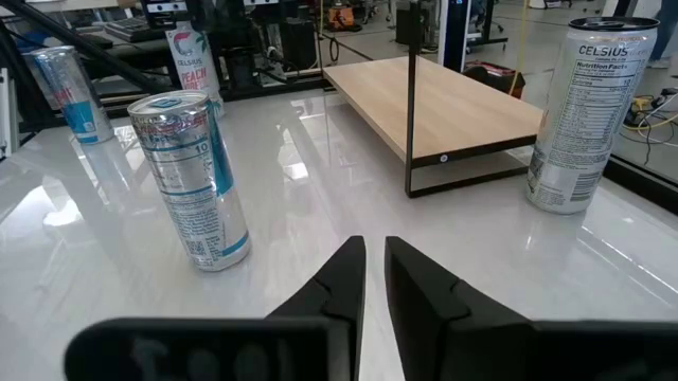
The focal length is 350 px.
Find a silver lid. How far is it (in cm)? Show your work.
Location: (175, 101)
Opposite edges: (127, 109), (206, 96)
Size in the image = sqrt((206 - 127)**2 + (109 - 96)**2) = 80 px
Real size ~ 5.0 cm
Distance from the camera = focal length * real size / size in the image = 350 * 5.0 / 80 = 21.9 cm
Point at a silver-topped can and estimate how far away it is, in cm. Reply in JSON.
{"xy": [57, 59], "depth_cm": 49.1}
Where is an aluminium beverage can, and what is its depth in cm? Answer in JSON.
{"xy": [608, 46], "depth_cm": 24.1}
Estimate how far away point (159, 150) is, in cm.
22.7
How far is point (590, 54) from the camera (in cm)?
24.8
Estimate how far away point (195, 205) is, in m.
0.254
